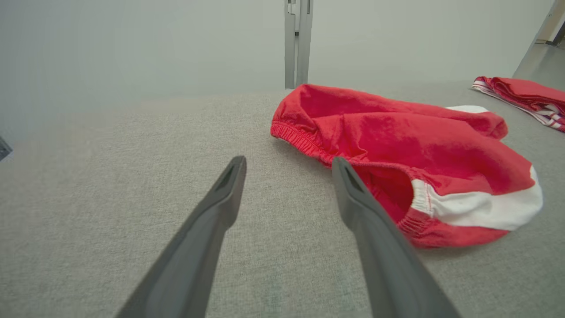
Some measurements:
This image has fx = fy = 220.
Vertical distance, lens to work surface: 7 inches.
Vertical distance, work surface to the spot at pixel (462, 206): 2 inches.
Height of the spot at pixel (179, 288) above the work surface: 5 inches.
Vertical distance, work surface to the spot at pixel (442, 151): 2 inches.
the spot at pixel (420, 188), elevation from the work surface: 2 inches.
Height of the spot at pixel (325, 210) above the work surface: 0 inches.
